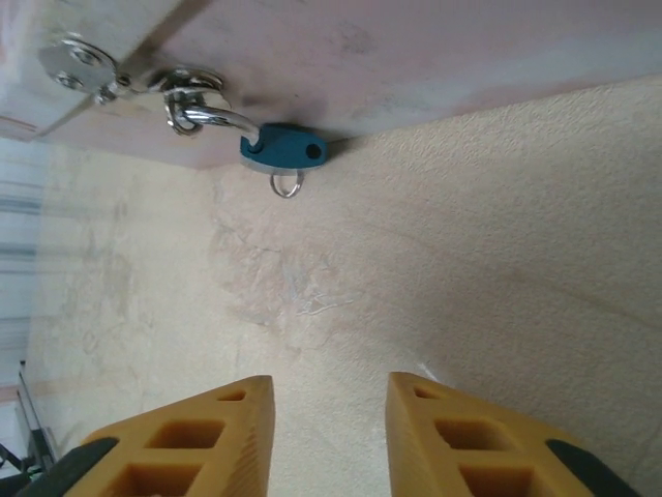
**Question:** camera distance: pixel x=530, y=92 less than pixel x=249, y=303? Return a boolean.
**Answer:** True

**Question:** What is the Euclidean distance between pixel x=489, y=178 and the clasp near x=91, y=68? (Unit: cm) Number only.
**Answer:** 9.0

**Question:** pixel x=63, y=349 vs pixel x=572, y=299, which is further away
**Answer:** pixel x=63, y=349

